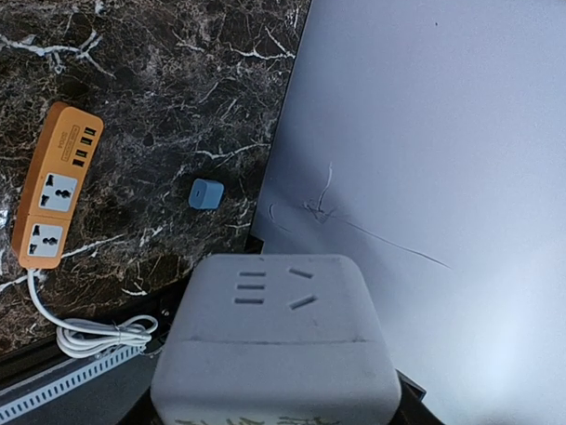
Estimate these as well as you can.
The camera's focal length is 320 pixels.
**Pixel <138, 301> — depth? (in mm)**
442

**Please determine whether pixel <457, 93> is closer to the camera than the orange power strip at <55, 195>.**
No.

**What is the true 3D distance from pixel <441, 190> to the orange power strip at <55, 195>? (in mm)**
586

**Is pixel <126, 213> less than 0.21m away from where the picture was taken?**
No.

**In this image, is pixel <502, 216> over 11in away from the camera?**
Yes.

